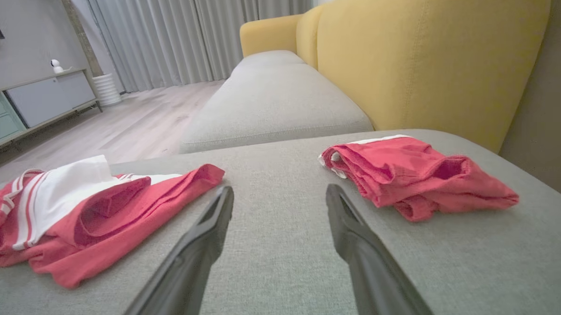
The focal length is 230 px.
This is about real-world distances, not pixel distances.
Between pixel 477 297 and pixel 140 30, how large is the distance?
169.06 inches

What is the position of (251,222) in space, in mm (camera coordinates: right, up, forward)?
(-32, -71, 248)

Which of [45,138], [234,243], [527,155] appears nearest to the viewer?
[234,243]

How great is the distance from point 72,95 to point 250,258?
3027 mm

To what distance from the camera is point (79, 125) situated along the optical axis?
7.596 feet

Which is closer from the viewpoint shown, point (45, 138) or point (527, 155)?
point (527, 155)

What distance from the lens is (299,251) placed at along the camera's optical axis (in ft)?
0.695

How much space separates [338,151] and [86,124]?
2922mm

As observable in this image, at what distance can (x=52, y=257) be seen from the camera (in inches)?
8.06

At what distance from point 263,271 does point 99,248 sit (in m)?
0.162

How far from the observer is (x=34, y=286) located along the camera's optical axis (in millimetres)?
202

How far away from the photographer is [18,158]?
1.670m

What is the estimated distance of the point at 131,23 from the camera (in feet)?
10.749

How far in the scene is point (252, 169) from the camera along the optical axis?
34.9 cm

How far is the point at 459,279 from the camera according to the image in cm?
17.8

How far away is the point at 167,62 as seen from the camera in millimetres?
3544

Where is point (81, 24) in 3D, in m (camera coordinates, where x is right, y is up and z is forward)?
(-2.557, 1.724, 2.909)

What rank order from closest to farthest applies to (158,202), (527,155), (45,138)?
(158,202) < (527,155) < (45,138)

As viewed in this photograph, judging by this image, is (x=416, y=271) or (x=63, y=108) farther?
(x=63, y=108)

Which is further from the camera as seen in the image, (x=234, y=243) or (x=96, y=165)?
(x=96, y=165)

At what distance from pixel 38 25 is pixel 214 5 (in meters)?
2.014

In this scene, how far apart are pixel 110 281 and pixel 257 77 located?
106.8cm

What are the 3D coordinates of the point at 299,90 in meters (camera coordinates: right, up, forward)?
(0.067, 0.233, 0.821)
